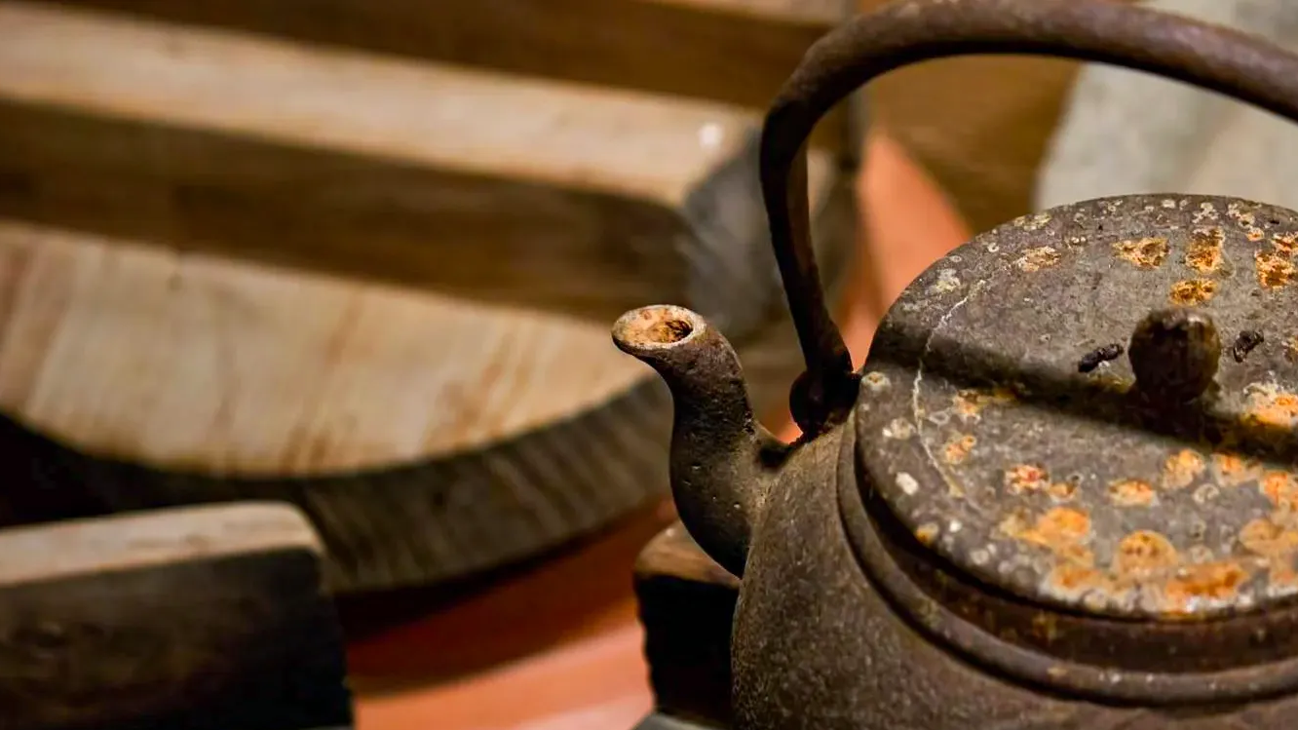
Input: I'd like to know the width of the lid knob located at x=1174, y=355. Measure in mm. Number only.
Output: 19
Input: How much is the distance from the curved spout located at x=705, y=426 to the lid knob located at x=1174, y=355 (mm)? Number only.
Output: 123
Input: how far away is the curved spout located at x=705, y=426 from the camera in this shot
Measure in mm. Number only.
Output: 566
